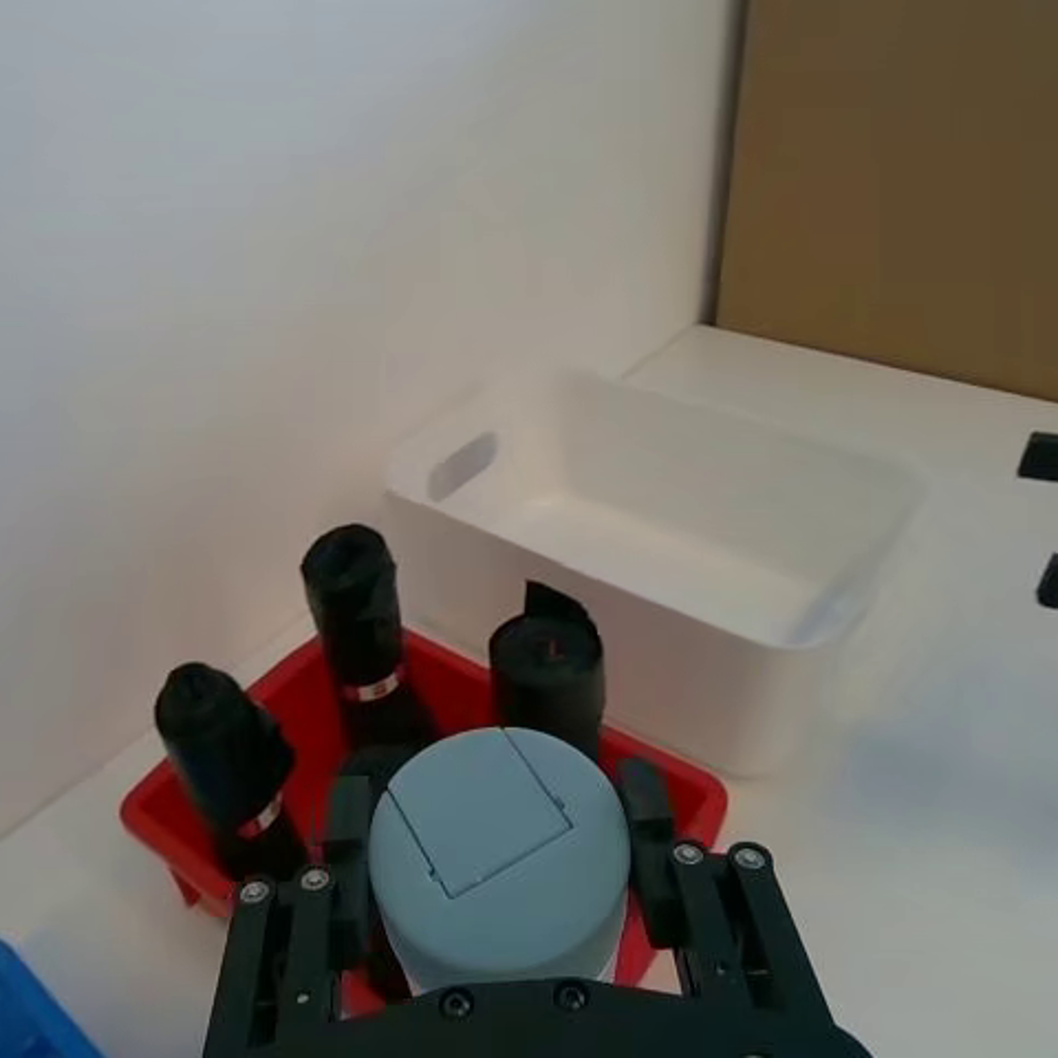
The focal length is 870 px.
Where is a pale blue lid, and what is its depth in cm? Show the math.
Position in the image: (499, 847)
Opposite edges: (370, 868), (629, 847)
Span in the image = sqrt((629 - 370)^2 + (868 - 847)^2) = 260 px
Real span ≈ 5.0 cm
Depth = focal length * real span / span in the image = 870 * 5.0 / 260 = 16.7 cm
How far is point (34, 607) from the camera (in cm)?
46.0
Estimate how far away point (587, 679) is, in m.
0.341
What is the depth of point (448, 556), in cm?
53.8
